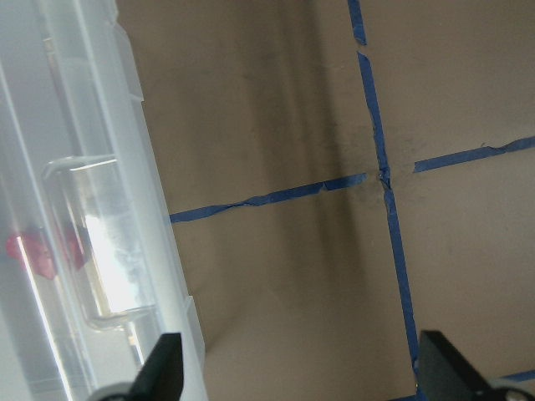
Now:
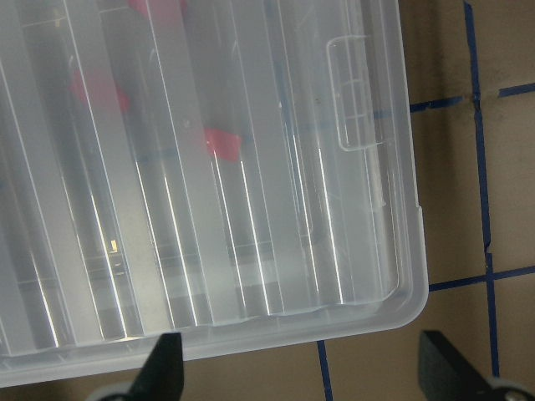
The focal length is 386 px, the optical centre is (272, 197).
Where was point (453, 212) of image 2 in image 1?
[366, 319]
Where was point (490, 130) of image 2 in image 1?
[406, 215]
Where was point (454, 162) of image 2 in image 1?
[362, 256]
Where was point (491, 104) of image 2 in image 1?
[406, 181]
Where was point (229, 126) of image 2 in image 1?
[34, 238]
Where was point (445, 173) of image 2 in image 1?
[351, 270]
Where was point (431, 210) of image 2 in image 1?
[338, 316]
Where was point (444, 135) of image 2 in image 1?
[346, 223]
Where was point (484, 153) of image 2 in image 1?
[401, 243]
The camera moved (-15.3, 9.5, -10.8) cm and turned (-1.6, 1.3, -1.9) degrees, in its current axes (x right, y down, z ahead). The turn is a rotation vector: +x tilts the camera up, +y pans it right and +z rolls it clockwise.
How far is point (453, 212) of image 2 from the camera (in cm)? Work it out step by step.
Same point in image 1: (366, 319)
Lens distortion: small
Without the rotation = (366, 319) rotated by (1.6, -1.3, 1.9) degrees = (352, 310)
Disparity in x = 352 - 453 = -101 px
Pixels from centre = 352 - 272 = 80 px
Depth = (focal length × move right - pixels from centre × move ahead) / disparity = (386 × (-15.3) - 80 × (-10.8)) / (-101) = (-5905.8 - (-864)) / (-101) = -5041.8 / (-101) = 49.9 cm
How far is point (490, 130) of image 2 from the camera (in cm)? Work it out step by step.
Same point in image 1: (406, 215)
Lens distortion: small
Without the rotation = (406, 215) rotated by (1.6, -1.3, 1.9) degrees = (396, 208)
Disparity in x = 396 - 490 = -94 px
Pixels from centre = 396 - 272 = 124 px
Depth = (focal length × move right - pixels from centre × move ahead) / disparity = (386 × (-15.3) - 124 × (-10.8)) / (-94) = (-5905.8 - (-1339.2)) / (-94) = -4566.6 / (-94) = 48.6 cm
